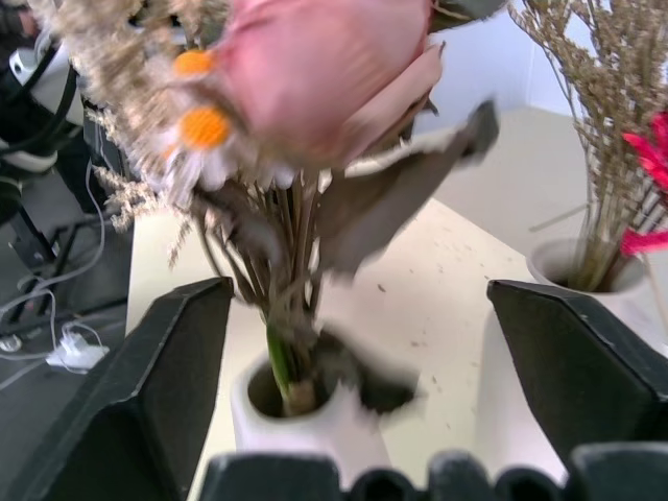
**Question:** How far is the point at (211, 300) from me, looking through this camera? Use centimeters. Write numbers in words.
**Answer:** Nine centimetres.

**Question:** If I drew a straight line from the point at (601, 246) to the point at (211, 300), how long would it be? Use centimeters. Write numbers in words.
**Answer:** Seventeen centimetres.

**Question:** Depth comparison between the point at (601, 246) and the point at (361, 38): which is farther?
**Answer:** The point at (601, 246).

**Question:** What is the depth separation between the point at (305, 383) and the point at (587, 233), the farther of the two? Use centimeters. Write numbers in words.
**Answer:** Five centimetres.

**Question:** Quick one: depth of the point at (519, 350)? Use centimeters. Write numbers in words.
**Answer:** Nine centimetres.

